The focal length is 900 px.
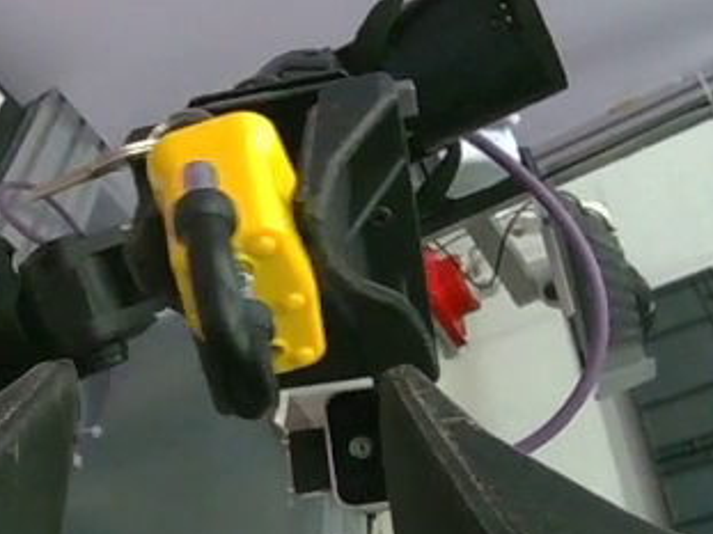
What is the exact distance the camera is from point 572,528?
0.08m

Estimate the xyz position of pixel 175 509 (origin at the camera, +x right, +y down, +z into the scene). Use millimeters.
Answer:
(-155, 208, 755)

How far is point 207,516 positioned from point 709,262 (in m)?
2.52

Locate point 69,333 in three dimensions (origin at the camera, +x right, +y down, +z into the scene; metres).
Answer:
(-0.177, 0.041, 0.538)

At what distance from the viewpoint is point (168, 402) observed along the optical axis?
0.81m

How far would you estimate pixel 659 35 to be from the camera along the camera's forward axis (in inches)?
31.62

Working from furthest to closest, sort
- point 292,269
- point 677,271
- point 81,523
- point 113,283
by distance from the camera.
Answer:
point 677,271
point 81,523
point 113,283
point 292,269

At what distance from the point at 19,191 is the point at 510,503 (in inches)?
27.72

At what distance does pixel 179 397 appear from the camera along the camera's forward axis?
32.48 inches

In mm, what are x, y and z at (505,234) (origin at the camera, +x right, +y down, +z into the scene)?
(143, -31, 896)

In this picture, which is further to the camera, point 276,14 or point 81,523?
point 276,14

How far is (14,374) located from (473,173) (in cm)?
33.5

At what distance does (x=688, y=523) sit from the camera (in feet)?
8.23

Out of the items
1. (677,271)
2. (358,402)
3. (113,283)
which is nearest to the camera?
(358,402)

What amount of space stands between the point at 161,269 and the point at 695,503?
2601 mm

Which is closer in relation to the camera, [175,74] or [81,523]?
[81,523]

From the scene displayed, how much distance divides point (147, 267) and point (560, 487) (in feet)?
0.39

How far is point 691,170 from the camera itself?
300.1 centimetres

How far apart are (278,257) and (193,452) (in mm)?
679

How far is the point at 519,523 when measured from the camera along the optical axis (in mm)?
84

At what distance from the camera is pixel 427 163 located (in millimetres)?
436

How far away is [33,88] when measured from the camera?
814 millimetres

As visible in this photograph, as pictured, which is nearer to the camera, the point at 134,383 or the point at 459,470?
the point at 459,470
